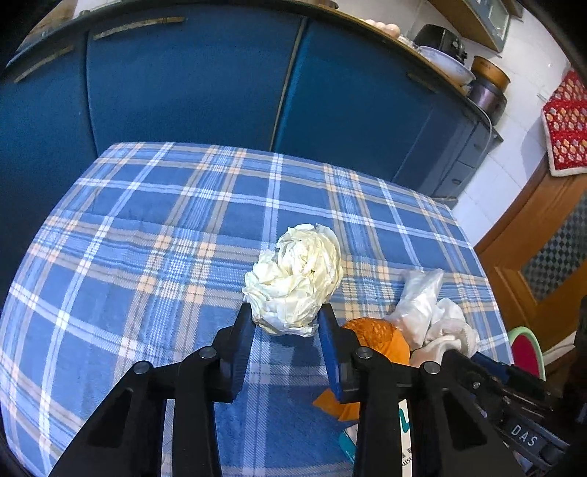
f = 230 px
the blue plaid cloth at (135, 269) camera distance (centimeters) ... 14.0
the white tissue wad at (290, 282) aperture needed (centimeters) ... 4.0
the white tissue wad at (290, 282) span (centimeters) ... 6.4
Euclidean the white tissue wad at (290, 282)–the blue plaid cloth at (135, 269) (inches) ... 4.7
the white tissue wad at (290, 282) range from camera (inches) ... 4.0
